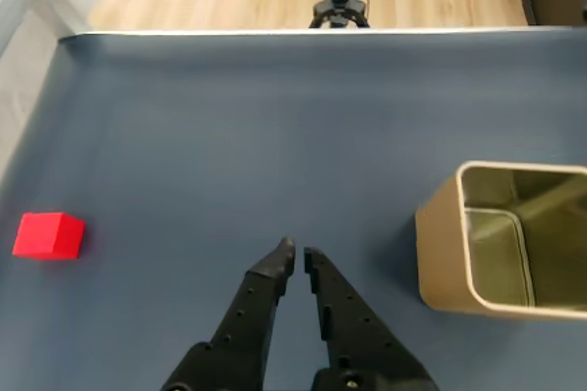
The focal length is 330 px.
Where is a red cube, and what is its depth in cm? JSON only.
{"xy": [50, 236], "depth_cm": 25.9}
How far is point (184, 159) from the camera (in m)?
0.297
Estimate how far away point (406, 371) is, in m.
0.086
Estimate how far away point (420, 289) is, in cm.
24.0
